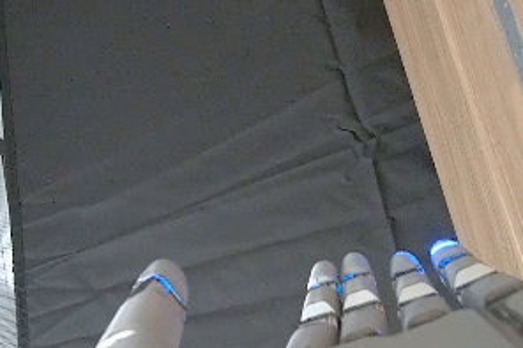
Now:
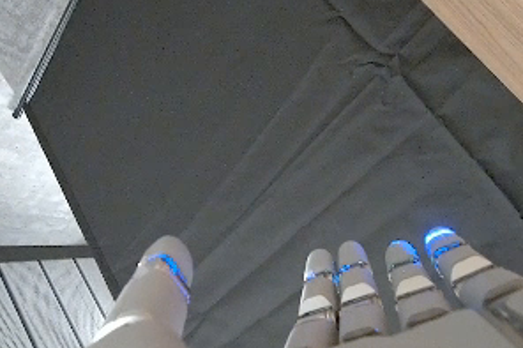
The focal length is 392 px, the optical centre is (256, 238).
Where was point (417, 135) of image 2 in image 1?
[364, 224]
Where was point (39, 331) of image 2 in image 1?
out of view
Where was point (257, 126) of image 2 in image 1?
[221, 132]
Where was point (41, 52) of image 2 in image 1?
out of view
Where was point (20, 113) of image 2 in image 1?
out of view
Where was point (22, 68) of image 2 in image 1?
out of view
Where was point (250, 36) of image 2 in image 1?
[249, 38]
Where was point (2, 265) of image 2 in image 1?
out of view
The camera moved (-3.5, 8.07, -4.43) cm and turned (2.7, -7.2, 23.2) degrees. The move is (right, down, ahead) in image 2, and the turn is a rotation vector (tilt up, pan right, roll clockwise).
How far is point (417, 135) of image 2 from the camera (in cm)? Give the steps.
In image 1: (364, 224)
Lens distortion: small, but non-square pixels can throw off triangulation
Estimated depth ≈ 63.7 cm
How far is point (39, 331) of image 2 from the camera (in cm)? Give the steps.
In image 1: out of view, so can't triangulate
Estimated depth ≈ 158.8 cm
